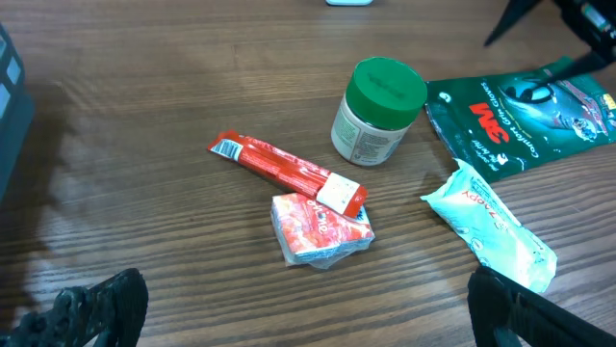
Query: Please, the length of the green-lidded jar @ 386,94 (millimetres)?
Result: 100mm.
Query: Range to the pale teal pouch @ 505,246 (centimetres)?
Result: 27.1cm.
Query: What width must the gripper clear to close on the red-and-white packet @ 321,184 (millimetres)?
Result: 25mm.
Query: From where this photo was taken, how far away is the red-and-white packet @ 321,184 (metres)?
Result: 0.252m.
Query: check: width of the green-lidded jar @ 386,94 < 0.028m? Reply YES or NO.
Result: NO.
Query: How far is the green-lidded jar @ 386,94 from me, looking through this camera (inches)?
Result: 10.0in.
